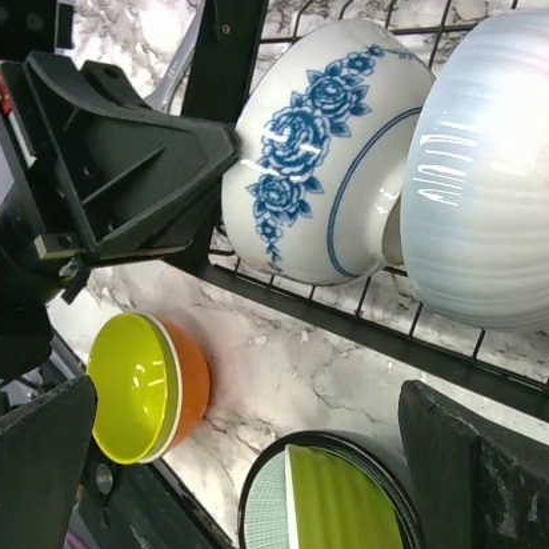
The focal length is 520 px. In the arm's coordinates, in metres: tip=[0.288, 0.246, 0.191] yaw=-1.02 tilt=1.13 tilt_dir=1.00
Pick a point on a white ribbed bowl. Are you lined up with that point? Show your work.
White ribbed bowl: pixel (540, 160)
Where the gripper would land if lowered straight down: (475, 378)
Error right in the picture ≈ 0.066 m
Error up in the picture ≈ 0.065 m
Picture right, in the arm's axes = (cos(yaw), sin(yaw)) = (cos(-1.02), sin(-1.02)) = (0.523, -0.852)
Picture up, in the arm's axes = (-sin(yaw), cos(yaw)) = (0.852, 0.523)
Move = error right · picture right + error up · picture up = 0.066 · (0.523, -0.852) + 0.065 · (0.852, 0.523) = (0.090, -0.022) m
Goal = tip + move = (0.288, 0.246) + (0.090, -0.022) = (0.378, 0.224) m
Length of the move = √(0.090² + (-0.022)²) = 0.093 m
Lined up (within 0.02 m)? 0.093 ≥ 0.02, so no
